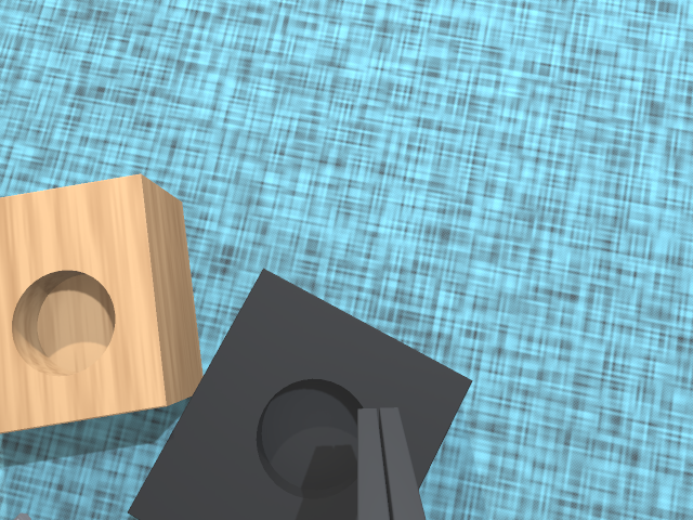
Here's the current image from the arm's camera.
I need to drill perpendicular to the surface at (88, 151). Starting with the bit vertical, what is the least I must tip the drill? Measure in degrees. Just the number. 0
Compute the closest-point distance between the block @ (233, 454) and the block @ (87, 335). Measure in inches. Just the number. 0.2
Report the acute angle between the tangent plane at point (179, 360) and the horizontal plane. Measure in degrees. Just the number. 90
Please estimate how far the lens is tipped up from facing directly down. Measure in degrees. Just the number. 8
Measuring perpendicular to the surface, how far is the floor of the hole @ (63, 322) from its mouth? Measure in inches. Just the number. 0.6
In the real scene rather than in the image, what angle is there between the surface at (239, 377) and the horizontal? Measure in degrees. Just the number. 0
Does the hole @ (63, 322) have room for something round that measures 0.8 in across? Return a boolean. True
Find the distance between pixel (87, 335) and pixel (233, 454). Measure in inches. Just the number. 2.9
